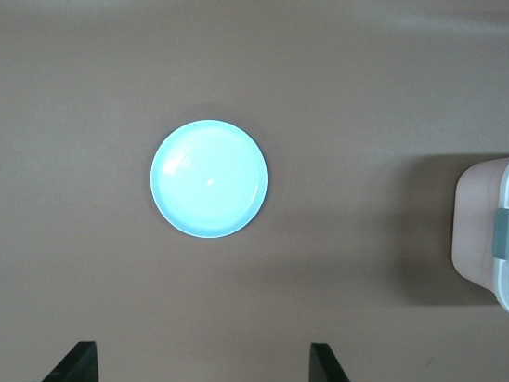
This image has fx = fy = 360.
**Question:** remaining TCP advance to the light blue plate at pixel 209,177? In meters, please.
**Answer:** 0.429m

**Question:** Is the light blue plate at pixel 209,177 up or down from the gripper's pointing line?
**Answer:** up

